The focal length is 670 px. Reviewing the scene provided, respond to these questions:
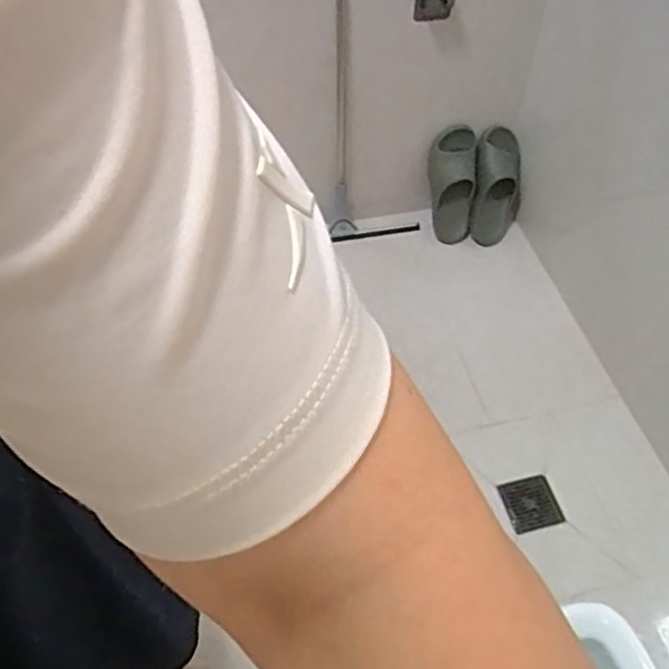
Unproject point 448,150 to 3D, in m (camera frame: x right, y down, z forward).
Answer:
(0.248, -0.399, 1.431)

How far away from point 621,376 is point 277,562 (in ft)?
4.385

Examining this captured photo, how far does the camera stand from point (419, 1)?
1204mm

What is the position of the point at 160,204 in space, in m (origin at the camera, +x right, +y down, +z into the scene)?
(-0.029, -0.022, 0.114)

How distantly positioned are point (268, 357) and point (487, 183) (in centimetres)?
142.2

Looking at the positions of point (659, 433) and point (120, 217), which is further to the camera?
point (659, 433)

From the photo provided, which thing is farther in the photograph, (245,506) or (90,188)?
(245,506)

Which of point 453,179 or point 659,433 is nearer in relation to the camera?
point 659,433

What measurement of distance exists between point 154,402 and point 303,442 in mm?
30

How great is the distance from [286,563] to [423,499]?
32 millimetres

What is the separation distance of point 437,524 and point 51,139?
0.106m

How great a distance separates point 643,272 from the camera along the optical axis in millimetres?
1299

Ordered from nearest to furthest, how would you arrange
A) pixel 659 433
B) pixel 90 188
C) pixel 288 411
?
pixel 90 188, pixel 288 411, pixel 659 433

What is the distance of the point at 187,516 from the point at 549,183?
56.41 inches

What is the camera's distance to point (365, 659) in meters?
0.146

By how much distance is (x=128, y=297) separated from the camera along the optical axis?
0.114 meters

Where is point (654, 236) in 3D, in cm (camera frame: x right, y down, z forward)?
(62.1, -19.0, 126.8)

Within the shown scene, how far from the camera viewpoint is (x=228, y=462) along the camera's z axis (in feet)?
0.420

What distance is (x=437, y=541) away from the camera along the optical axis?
0.145 m

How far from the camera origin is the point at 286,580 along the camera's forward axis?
14.5cm

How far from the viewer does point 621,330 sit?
1339 millimetres

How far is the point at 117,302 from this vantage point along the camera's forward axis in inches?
4.46

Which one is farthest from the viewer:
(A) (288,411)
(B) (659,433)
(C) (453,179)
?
(C) (453,179)
